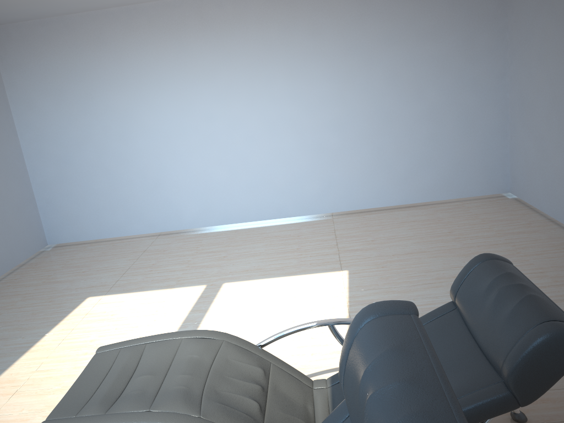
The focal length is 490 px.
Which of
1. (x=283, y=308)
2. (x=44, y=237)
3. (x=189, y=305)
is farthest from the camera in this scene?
(x=44, y=237)

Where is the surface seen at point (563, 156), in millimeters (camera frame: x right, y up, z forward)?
(2791, 543, 4839)

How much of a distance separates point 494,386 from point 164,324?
2.97m

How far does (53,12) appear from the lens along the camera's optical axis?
572 centimetres

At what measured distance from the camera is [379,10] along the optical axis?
5.81 m

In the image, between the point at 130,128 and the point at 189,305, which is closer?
the point at 189,305

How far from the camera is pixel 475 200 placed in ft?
20.7

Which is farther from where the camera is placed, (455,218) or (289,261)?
(455,218)

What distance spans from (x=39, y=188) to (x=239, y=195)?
8.94 ft

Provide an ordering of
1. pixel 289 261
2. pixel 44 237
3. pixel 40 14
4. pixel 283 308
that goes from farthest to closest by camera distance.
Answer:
pixel 44 237 → pixel 40 14 → pixel 289 261 → pixel 283 308

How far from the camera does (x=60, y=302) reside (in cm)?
488

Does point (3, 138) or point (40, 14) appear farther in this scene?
point (3, 138)

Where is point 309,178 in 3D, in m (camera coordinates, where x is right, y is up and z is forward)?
(0.36, 0.44, 6.40)

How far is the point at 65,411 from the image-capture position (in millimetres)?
1958

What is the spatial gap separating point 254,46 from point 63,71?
8.04ft

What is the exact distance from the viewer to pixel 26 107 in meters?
6.33

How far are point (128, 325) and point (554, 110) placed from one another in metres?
4.58

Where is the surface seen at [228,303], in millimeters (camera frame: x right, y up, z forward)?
(-471, -818, 4328)

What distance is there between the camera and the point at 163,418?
1805mm

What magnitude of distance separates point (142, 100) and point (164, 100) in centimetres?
28

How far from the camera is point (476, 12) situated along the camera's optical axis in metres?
5.77

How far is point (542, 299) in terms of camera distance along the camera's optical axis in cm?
181

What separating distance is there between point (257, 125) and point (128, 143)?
5.65ft
